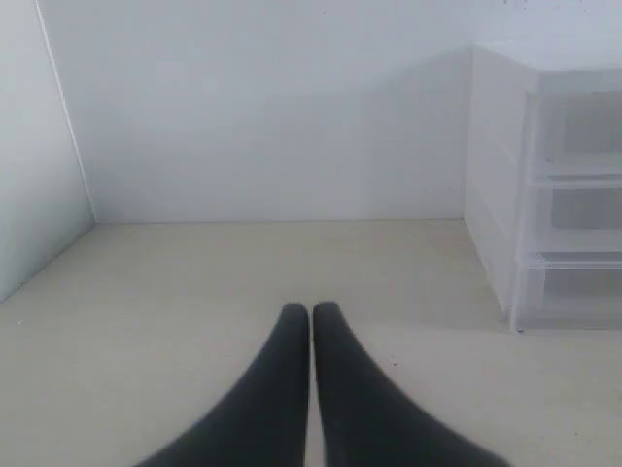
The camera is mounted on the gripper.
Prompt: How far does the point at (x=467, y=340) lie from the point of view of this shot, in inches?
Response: 17.5 inches

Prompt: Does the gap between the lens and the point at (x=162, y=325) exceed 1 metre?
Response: No

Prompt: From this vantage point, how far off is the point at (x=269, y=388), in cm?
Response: 7.8 centimetres

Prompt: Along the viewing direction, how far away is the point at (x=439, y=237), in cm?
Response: 64.3 centimetres

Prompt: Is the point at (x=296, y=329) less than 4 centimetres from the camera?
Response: No

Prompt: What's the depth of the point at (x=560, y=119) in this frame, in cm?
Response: 39.7 centimetres

